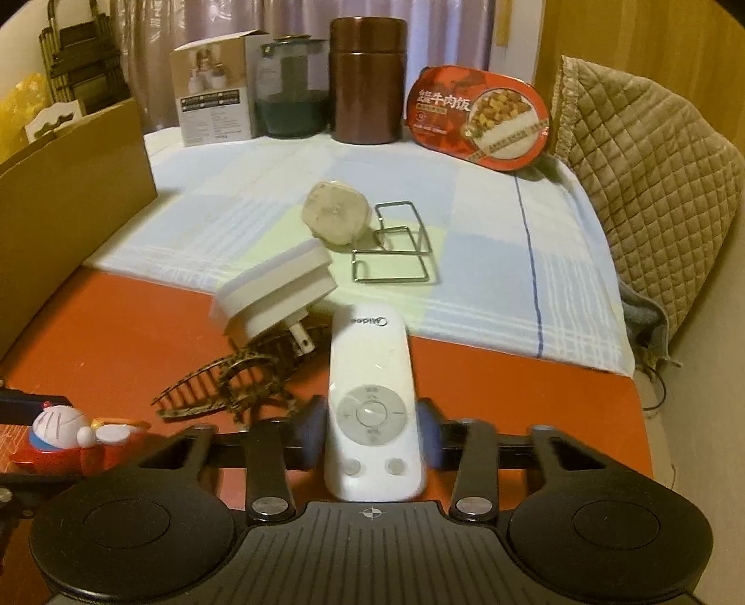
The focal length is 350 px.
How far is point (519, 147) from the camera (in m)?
0.365
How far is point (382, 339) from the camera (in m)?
0.172
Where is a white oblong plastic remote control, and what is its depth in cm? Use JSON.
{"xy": [373, 460], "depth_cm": 12.2}
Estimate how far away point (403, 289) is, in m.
0.237
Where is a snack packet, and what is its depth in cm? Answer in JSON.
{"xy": [484, 118], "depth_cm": 37.6}
